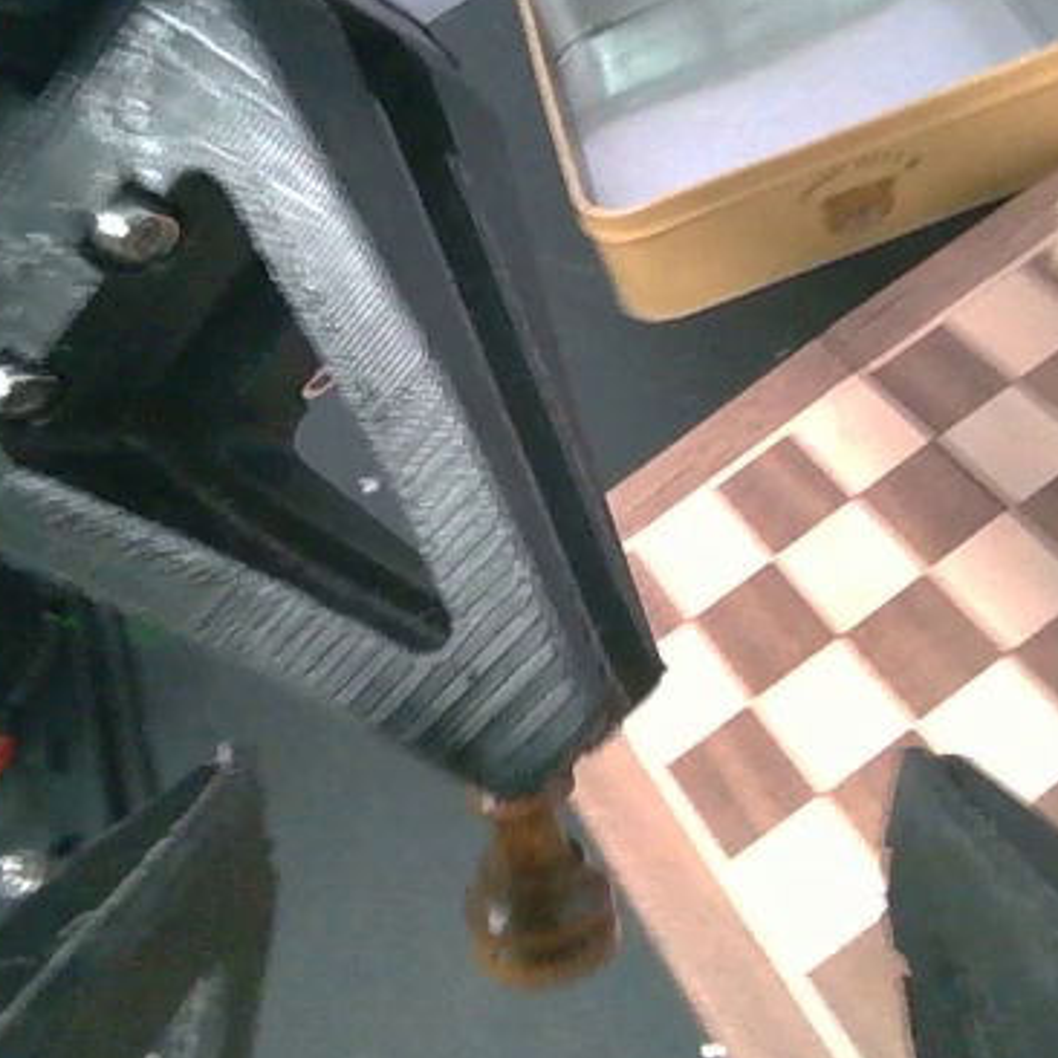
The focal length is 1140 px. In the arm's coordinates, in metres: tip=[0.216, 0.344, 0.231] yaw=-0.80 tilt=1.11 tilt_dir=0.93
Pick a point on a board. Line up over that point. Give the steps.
Board: at (1004, 530)
Going straight down, the gripper lands at: (650, 884)
Gap right in the picture ~ 0.057 m
Gap up in the picture ~ 0.127 m
Picture right, in the arm's axes = (cos(yaw), sin(yaw)) = (cos(-0.80), sin(-0.80)) = (0.697, -0.717)
Picture up, in the arm's axes = (-sin(yaw), cos(yaw)) = (0.717, 0.697)
Move = gap right * picture right + gap up * picture up = 0.057 * (0.697, -0.717) + 0.127 * (0.717, 0.697) = (0.131, 0.048) m
New position = tip + move = (0.216, 0.344) + (0.131, 0.048) = (0.347, 0.392) m
Length of the move = sqrt(0.131**2 + 0.048**2) = 0.140 m
Already lined up (within 0.02 m)? 0.140 >= 0.02, so no
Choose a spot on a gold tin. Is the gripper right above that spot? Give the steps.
Gold tin: at (825, 44)
Going straight down, the gripper lands at: (650, 884)
Gap right in the picture ~ 0.040 m
Gap up in the picture ~ 0.378 m
Picture right, in the arm's axes = (cos(yaw), sin(yaw)) = (cos(-0.80), sin(-0.80)) = (0.697, -0.717)
Picture up, in the arm's axes = (-sin(yaw), cos(yaw)) = (0.717, 0.697)
Move = gap right * picture right + gap up * picture up = 0.040 * (0.697, -0.717) + 0.378 * (0.717, 0.697) = (0.299, 0.235) m
New position = tip + move = (0.216, 0.344) + (0.299, 0.235) = (0.515, 0.579) m
Length of the move = sqrt(0.299**2 + 0.235**2) = 0.380 m
Lined up (within 0.02 m)? 0.380 >= 0.02, so no
